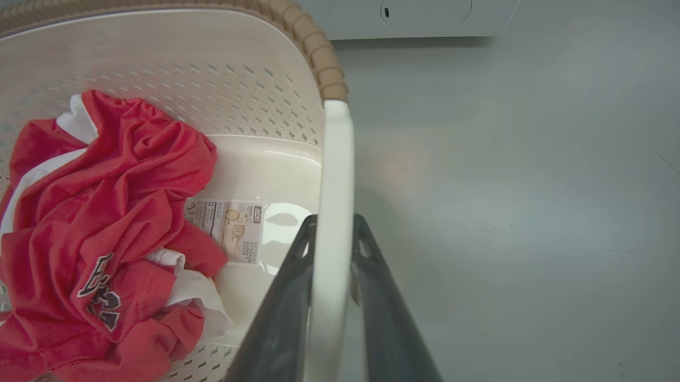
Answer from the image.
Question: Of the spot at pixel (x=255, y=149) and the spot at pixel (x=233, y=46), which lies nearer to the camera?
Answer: The spot at pixel (x=233, y=46), by the look of it.

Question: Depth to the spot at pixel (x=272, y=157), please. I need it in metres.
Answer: Depth: 0.240 metres.

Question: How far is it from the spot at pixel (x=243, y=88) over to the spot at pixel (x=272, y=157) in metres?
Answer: Around 0.063 metres, point to point.

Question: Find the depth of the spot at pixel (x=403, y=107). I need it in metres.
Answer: I'd estimate 0.259 metres.

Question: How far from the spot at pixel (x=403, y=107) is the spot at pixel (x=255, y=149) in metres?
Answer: My estimate is 0.135 metres.

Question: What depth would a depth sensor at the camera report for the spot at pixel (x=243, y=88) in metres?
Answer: Estimated at 0.189 metres.

